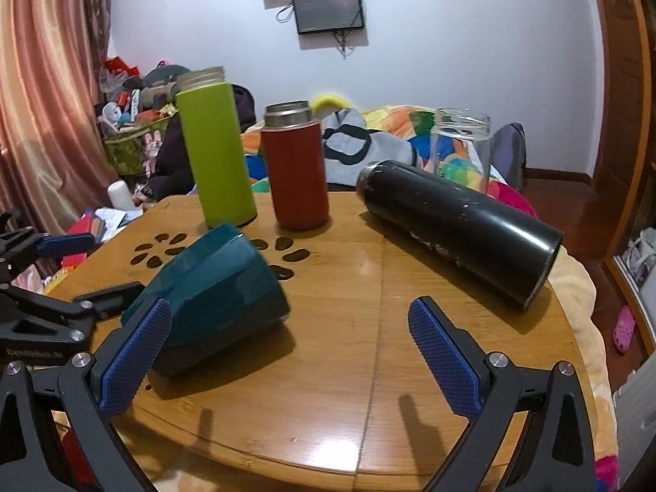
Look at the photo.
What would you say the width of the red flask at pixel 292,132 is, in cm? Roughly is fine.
Looks like 6 cm.
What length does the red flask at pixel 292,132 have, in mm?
Probably 129 mm.
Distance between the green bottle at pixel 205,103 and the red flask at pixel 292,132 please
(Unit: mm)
96 mm or so.
